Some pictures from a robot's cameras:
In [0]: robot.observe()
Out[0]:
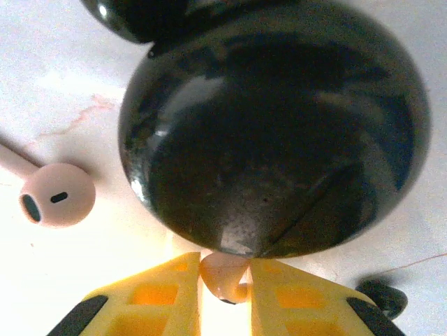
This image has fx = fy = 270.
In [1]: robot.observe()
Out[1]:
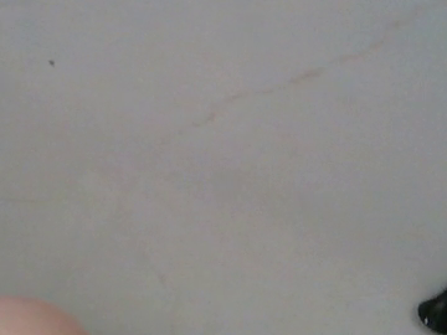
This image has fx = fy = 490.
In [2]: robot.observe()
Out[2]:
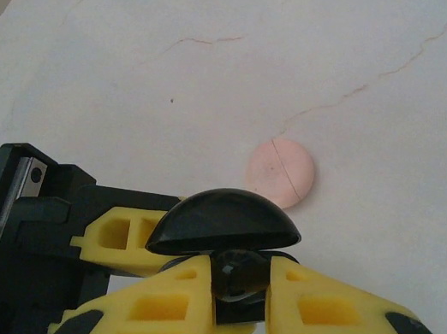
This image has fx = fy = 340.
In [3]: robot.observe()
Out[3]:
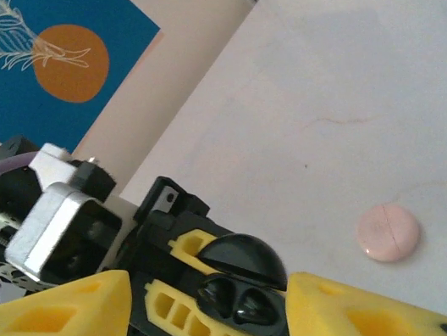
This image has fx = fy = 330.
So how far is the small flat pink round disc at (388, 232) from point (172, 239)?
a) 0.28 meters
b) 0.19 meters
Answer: b
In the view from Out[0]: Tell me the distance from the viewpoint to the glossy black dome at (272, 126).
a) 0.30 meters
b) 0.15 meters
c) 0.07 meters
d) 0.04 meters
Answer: d
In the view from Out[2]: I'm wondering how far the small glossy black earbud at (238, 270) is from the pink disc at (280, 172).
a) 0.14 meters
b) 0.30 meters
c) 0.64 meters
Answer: a
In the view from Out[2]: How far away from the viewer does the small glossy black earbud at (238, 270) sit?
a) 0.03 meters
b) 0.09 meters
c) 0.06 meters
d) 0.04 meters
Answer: b
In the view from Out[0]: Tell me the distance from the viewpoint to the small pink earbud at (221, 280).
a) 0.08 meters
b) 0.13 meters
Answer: a
